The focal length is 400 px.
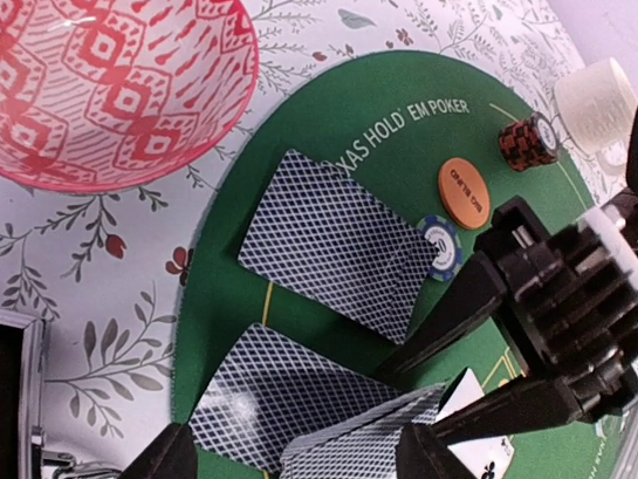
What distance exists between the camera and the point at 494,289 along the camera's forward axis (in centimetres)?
14.2

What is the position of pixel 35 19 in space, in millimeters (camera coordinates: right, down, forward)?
(-117, -93, 120)

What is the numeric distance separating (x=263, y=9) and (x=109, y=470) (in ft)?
0.817

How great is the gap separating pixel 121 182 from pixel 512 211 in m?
0.145

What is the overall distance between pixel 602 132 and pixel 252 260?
1.391ft

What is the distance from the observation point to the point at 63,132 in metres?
0.136

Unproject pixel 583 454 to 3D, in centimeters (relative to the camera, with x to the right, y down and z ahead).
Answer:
(25.3, 20.1, 28.3)

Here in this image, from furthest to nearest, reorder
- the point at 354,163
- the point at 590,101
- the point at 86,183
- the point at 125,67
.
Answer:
the point at 590,101 → the point at 354,163 → the point at 125,67 → the point at 86,183

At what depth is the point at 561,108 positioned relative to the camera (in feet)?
1.279

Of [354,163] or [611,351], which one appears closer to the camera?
[611,351]

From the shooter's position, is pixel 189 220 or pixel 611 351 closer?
pixel 611 351

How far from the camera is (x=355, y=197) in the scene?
0.199 metres

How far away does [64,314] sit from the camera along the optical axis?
0.431ft

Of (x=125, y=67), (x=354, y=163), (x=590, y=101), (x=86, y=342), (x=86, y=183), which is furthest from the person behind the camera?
(x=590, y=101)

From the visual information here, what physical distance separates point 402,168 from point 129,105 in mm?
154

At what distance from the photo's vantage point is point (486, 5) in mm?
379

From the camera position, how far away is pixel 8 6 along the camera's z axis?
0.341 feet

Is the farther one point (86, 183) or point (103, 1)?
point (103, 1)

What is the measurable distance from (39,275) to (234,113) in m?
0.099

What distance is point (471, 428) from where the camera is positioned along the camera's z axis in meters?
0.139

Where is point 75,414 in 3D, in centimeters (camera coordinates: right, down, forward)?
(-9.3, 6.8, 12.4)

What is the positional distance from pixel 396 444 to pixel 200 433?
9.5 centimetres

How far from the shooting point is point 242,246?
0.166 meters
